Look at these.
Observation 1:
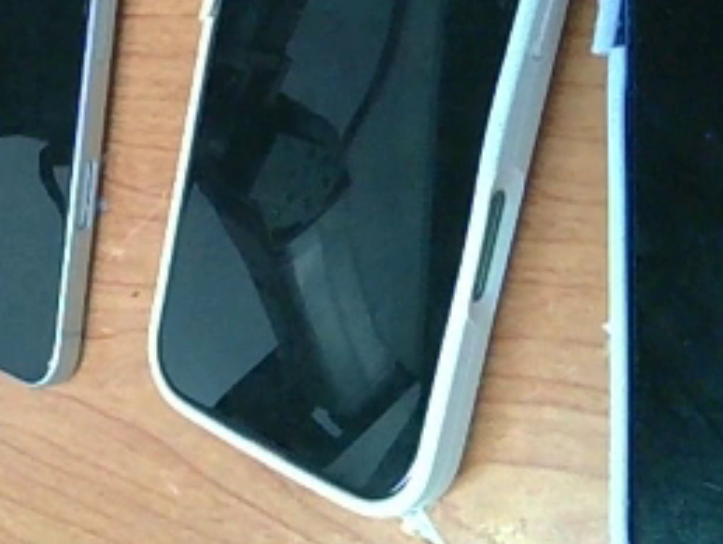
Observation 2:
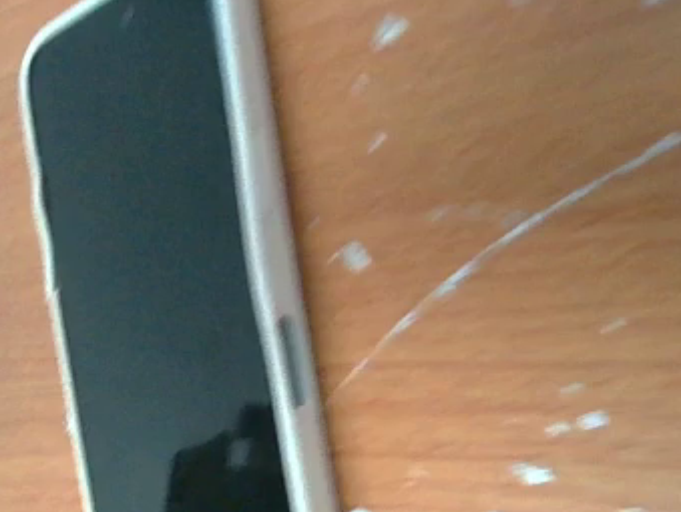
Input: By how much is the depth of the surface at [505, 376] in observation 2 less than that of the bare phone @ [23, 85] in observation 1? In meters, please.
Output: 0.121
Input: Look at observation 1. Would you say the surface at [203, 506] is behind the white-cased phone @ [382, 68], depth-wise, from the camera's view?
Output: Yes
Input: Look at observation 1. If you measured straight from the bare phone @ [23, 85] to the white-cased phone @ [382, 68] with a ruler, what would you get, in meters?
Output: 0.115
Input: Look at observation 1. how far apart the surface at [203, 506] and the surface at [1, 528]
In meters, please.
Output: 0.079
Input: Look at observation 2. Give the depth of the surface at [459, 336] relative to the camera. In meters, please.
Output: 0.154
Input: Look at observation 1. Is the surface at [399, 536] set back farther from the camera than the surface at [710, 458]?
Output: Yes
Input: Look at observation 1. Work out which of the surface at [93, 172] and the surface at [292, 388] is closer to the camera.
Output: surface at [292, 388]
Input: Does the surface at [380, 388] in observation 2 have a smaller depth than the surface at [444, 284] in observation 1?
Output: Yes
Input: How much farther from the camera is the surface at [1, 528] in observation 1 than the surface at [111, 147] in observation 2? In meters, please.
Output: 0.098
